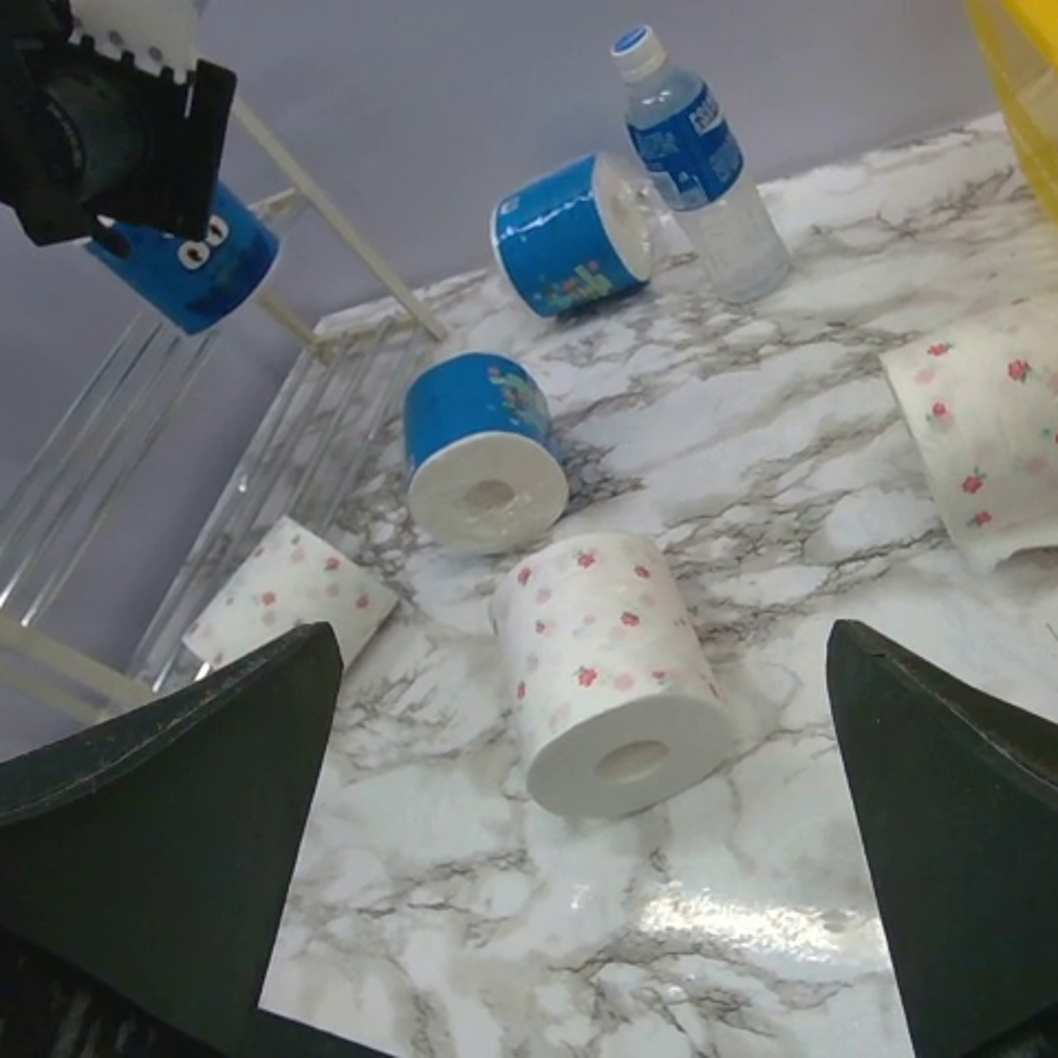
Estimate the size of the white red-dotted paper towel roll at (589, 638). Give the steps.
Real span ~ 14.9 cm
Endpoints: (558, 543), (645, 804)
Apparent span = sqrt((645 - 558)**2 + (804 - 543)**2) = 275 px
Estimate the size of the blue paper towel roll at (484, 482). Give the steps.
Real span ~ 14.1 cm
Endpoints: (454, 361), (501, 549)
Apparent span = sqrt((501 - 454)**2 + (549 - 361)**2) = 194 px
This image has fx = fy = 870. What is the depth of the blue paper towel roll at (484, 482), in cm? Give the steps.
Distance from the camera = focal length * real span / apparent span = 870 * 14.1 / 194 = 63.2 cm
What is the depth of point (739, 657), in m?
0.504
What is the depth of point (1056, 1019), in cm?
7.5
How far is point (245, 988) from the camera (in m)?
0.112
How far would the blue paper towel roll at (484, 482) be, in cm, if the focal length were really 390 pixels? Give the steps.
Distance from the camera = focal length * real span / apparent span = 390 * 14.1 / 194 = 28.3 cm
